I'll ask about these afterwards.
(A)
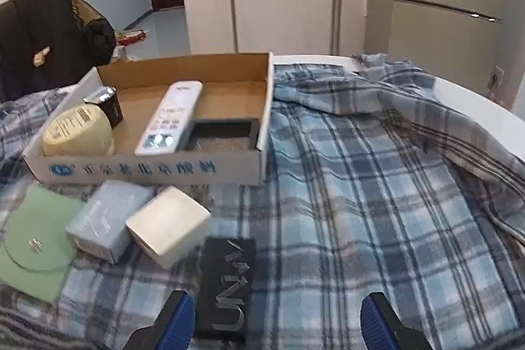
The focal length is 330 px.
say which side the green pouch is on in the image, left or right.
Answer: Left.
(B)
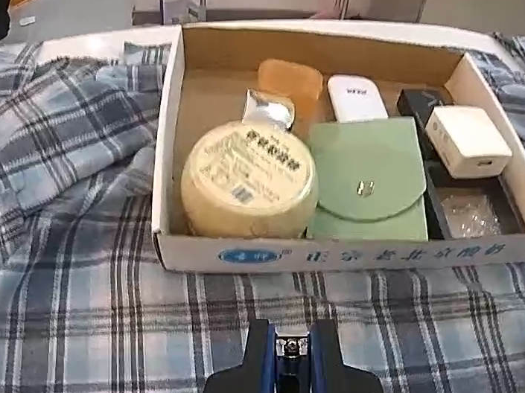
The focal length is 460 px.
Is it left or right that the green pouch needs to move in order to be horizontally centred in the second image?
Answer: Left.
